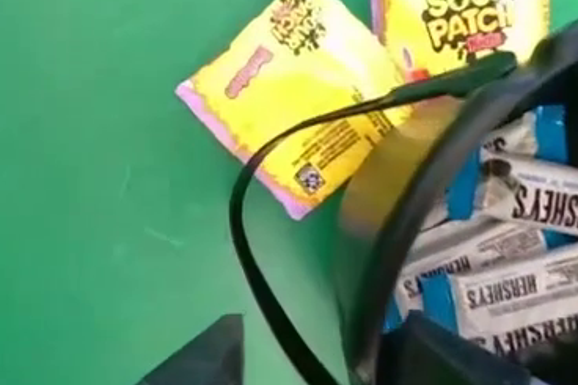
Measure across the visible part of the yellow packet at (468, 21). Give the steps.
True size ≈ 7.7 cm
Endpoints: (373, 21), (548, 21)
Apparent size = 548 - 373 = 175 px
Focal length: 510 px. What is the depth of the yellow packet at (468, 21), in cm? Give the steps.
Distance from the camera = focal length * true size / apparent size = 510 * 7.7 / 175 = 22.4 cm
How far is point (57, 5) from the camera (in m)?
0.21
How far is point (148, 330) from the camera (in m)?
0.24
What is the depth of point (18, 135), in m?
0.22
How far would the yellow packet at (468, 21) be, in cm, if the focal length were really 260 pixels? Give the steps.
Distance from the camera = focal length * true size / apparent size = 260 * 7.7 / 175 = 11.4 cm
